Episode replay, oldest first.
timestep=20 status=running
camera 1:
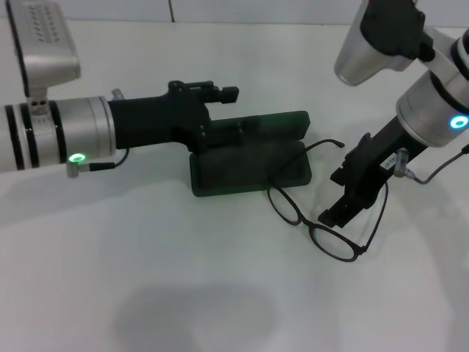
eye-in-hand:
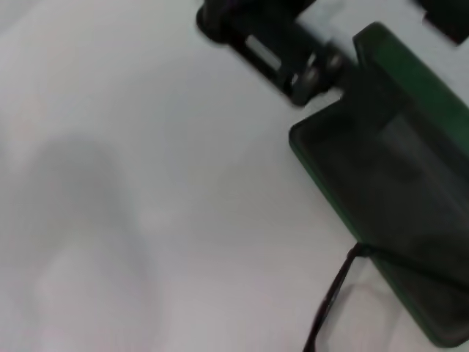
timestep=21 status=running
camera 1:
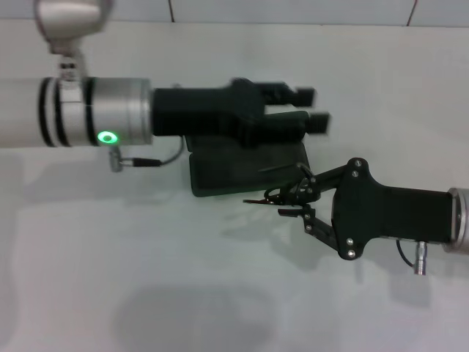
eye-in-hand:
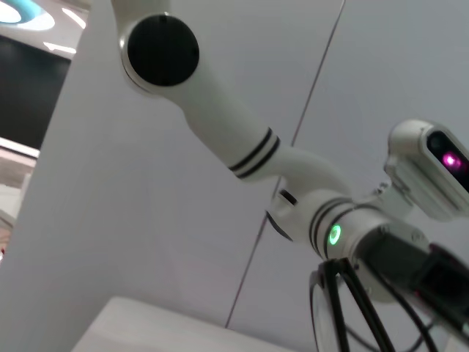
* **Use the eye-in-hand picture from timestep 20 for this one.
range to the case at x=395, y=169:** 290 millimeters
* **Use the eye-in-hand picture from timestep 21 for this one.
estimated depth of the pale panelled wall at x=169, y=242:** 701 millimeters
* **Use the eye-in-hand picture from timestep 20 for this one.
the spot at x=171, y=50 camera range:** 362 millimeters
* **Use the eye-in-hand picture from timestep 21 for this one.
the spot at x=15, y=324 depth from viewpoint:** 679 millimeters
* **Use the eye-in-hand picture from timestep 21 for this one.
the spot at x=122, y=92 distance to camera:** 676 millimeters
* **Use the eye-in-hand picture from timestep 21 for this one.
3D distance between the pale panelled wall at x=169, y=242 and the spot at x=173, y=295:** 86 millimeters
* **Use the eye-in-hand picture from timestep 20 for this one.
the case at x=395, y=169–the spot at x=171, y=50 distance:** 198 millimeters
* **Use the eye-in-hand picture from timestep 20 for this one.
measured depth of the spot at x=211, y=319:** 276 millimeters
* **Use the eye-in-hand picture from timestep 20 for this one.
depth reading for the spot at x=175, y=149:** 327 millimeters
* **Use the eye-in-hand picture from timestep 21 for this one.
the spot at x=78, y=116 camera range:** 664 millimeters
